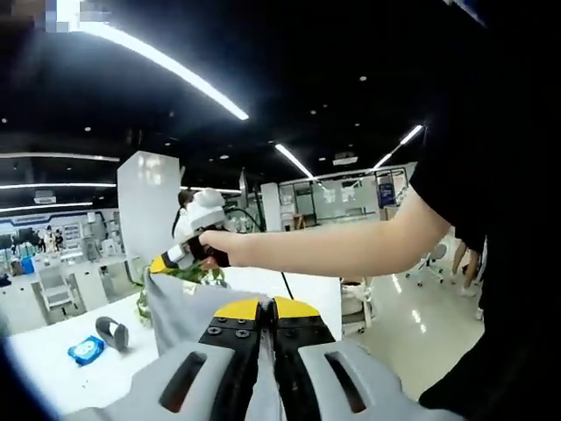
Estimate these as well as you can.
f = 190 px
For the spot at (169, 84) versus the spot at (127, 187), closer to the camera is the spot at (169, 84).
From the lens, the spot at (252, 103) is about 2.46 meters away.
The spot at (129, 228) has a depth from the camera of 2.80 meters.
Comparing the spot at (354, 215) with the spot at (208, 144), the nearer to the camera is the spot at (208, 144).
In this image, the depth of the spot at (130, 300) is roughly 0.77 meters.
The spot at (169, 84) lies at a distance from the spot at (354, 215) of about 5.30 meters.
